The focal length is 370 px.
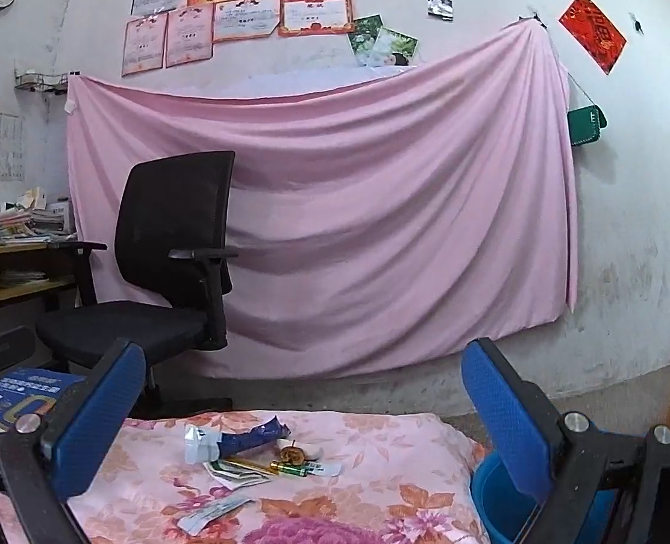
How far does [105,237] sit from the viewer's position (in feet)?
3.48

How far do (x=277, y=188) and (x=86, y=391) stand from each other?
1.11 meters

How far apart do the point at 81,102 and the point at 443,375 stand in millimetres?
1646

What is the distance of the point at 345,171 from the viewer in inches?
44.13

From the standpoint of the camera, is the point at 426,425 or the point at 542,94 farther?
the point at 542,94

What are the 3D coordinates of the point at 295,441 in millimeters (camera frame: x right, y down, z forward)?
(-43, 204, 409)

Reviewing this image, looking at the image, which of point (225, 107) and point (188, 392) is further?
point (188, 392)

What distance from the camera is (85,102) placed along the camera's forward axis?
101.7cm

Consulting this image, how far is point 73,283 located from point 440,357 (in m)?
1.27

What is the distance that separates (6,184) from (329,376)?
138.6cm

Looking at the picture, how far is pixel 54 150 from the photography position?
44.35 inches

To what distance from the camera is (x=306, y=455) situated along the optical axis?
1.232ft

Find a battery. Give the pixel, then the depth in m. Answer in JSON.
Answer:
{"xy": [291, 470], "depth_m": 0.359}

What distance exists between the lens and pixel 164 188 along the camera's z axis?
40.90 inches

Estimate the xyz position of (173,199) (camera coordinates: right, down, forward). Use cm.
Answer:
(-48.2, -21.3, 102.0)

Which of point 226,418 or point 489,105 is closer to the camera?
point 226,418

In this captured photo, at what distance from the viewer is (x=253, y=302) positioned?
3.749 feet

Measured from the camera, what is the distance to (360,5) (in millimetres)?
1069
